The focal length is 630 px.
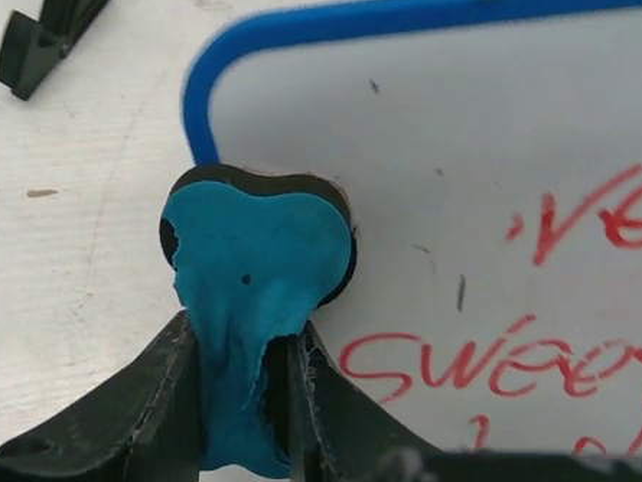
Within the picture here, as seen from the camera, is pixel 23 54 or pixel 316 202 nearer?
pixel 316 202

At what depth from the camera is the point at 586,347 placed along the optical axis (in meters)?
0.150

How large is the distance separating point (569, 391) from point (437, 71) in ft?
0.294

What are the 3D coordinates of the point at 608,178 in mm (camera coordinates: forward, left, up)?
(126, -55, 12)

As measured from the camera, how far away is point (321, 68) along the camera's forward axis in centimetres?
11.9

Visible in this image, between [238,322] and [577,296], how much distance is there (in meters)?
0.075

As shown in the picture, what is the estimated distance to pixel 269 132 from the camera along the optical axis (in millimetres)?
128

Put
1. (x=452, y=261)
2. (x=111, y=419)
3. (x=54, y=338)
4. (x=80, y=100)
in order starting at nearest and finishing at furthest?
1. (x=111, y=419)
2. (x=452, y=261)
3. (x=54, y=338)
4. (x=80, y=100)

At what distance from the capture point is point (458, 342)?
154mm

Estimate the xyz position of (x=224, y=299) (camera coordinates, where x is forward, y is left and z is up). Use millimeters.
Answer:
(127, 20, -12)

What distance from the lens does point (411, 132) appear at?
0.410 ft

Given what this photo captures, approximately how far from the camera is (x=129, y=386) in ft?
0.324

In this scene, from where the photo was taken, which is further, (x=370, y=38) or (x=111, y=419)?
(x=370, y=38)

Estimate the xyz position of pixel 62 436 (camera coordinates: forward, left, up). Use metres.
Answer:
(0.079, 0.034, -0.026)

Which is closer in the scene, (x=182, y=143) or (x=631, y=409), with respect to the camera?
(x=631, y=409)

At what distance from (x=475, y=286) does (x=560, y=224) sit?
23 mm

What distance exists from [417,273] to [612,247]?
0.040 m

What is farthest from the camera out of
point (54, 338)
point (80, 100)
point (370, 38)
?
point (80, 100)

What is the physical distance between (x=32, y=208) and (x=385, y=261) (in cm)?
18.6

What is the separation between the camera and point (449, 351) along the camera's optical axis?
15.6cm

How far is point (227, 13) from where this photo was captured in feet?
1.034

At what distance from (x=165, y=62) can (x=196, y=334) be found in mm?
208

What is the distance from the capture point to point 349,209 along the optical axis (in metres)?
0.131
